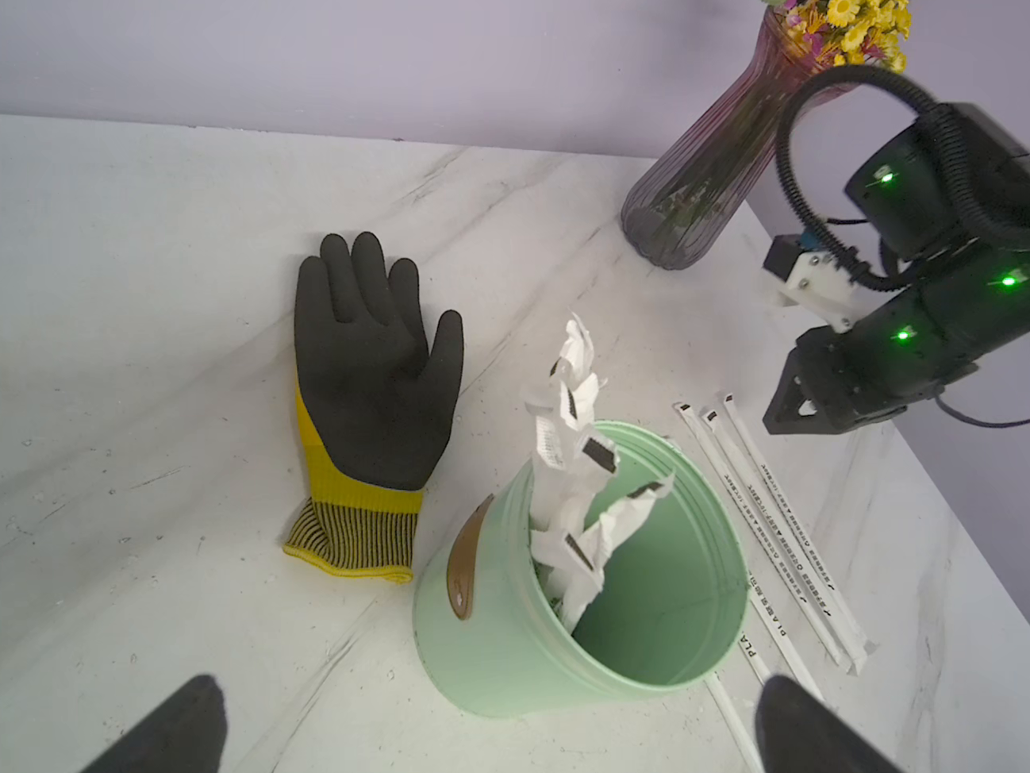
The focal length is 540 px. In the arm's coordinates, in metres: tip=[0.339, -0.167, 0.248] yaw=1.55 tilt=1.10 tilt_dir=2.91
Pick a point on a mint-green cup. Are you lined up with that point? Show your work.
Mint-green cup: pixel (490, 642)
Spot straight below the gripper: (328, 757)
Offset right in the picture ≈ 0.048 m
Offset up in the picture ≈ 0.036 m
Picture right, in the arm's axes = (cos(yaw), sin(yaw)) = (cos(1.55), sin(1.55)) = (0.021, 1.000)
Picture up, in the arm's axes = (-sin(yaw), cos(yaw)) = (-1.000, 0.021)
Move = offset right × picture right + offset up × picture up = 0.048 × (0.021, 1.000) + 0.036 × (-1.000, 0.021) = (-0.035, 0.049) m
Target = tip + move = (0.339, -0.167) + (-0.035, 0.049) = (0.304, -0.118) m
Distance to move = √((-0.035)² + 0.049²) = 0.060 m
Lined up (within 0.02 m)? 0.060 ≥ 0.02, so no
